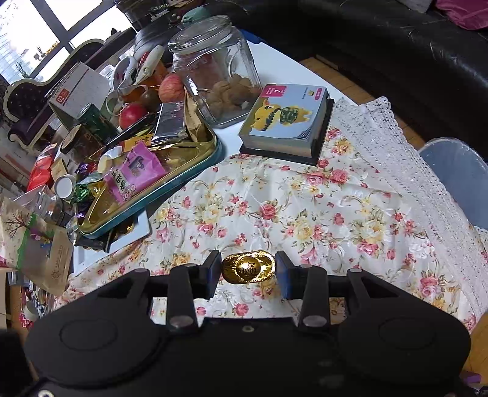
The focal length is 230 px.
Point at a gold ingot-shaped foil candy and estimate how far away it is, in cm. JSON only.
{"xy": [248, 266], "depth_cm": 13.4}
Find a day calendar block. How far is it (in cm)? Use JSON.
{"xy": [286, 119], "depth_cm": 32.6}
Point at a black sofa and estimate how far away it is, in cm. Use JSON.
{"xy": [396, 45], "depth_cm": 40.8}
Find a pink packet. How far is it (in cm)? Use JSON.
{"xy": [134, 174], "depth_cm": 34.1}
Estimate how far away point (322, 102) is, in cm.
32.8
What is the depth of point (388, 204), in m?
0.25
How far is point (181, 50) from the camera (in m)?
0.29
